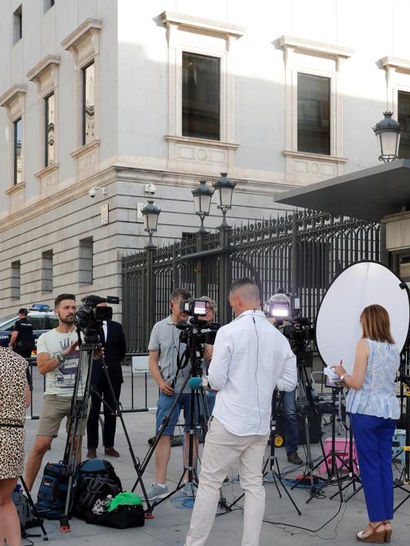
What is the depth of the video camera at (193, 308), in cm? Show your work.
Edges: (179, 310), (212, 305)
Real size ≈ 27.0 cm
Size in the image = √((212 − 179)² + (310 − 305)²) = 33 px
Focal length ≈ 900 px
Distance = focal length × real size / size in the image = 900 × 27.0 / 33 = 736.4 cm
